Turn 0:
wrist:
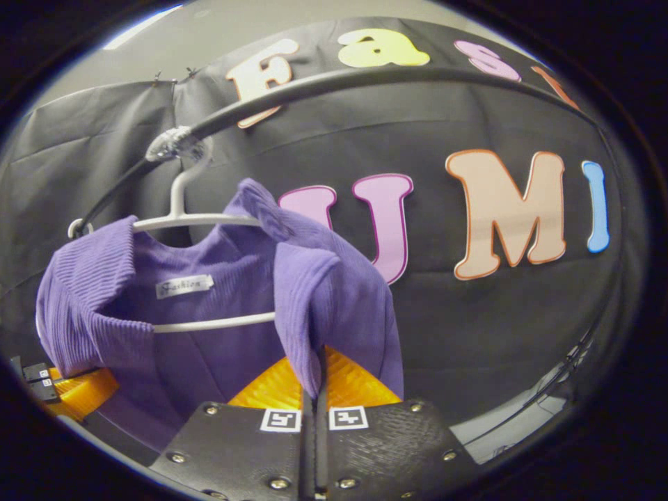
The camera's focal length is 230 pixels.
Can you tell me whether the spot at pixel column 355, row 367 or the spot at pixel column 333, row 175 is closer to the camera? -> the spot at pixel column 355, row 367
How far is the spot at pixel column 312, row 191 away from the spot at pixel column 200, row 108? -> 51.0 cm
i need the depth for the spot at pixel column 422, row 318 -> 49.2 cm
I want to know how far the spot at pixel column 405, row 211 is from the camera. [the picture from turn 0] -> 44.2 cm
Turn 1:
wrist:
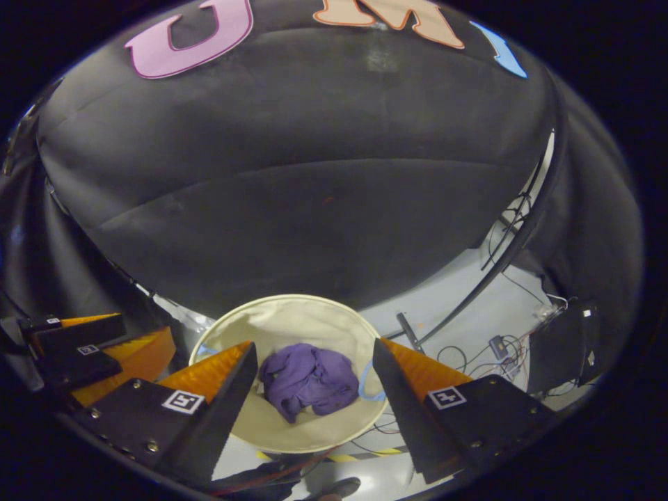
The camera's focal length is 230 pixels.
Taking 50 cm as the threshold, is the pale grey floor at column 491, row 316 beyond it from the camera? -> yes
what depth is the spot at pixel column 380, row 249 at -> 61.7 cm
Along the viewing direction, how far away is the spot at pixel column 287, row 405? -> 47.7 cm
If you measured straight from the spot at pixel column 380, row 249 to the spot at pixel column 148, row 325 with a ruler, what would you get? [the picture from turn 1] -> 82.9 cm
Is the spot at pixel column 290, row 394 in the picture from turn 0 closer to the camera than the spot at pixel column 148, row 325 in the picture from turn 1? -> yes
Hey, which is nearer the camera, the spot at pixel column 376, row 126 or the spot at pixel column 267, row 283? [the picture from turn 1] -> the spot at pixel column 376, row 126
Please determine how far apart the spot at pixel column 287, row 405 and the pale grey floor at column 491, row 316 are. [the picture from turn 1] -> 104.5 cm
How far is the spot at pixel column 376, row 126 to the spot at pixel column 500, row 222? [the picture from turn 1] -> 134.8 cm
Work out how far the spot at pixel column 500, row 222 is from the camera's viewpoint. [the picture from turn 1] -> 119.0 cm
